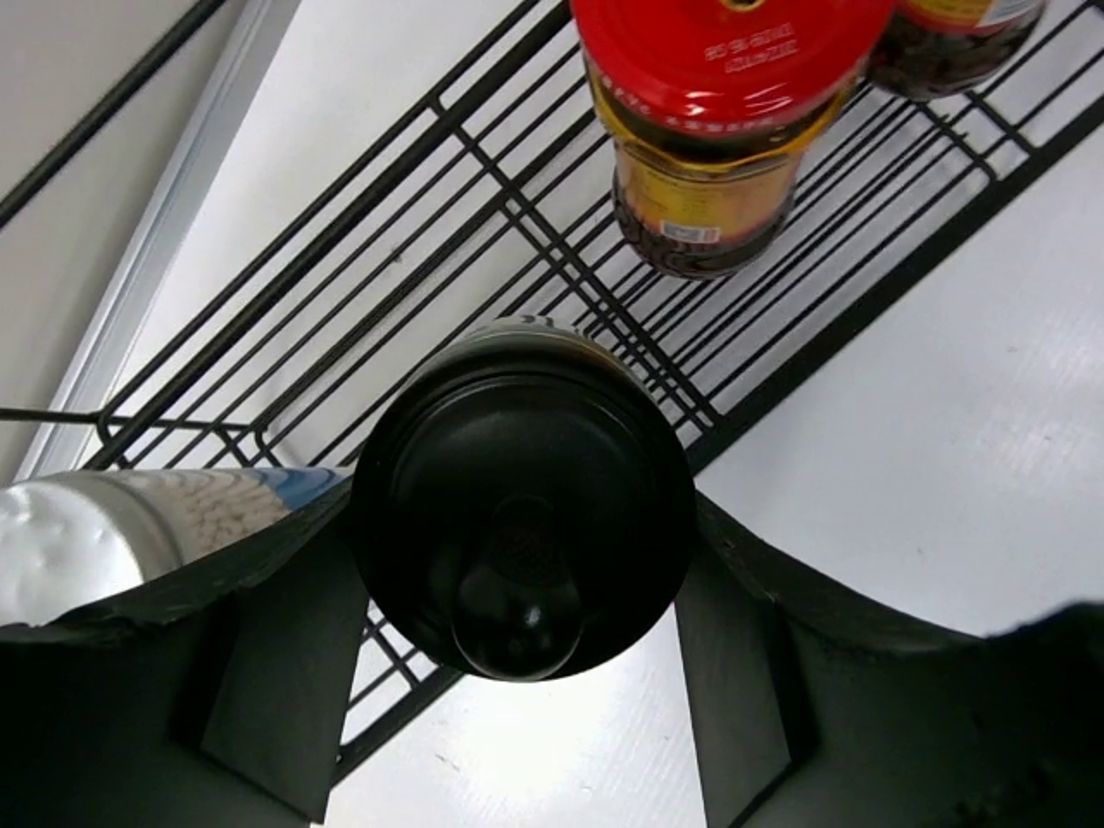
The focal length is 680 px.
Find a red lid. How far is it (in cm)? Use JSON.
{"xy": [702, 68], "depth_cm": 13.6}
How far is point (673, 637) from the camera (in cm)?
40.0
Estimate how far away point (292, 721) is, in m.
0.10
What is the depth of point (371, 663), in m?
0.43
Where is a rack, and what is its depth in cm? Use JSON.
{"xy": [470, 219], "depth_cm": 42.5}
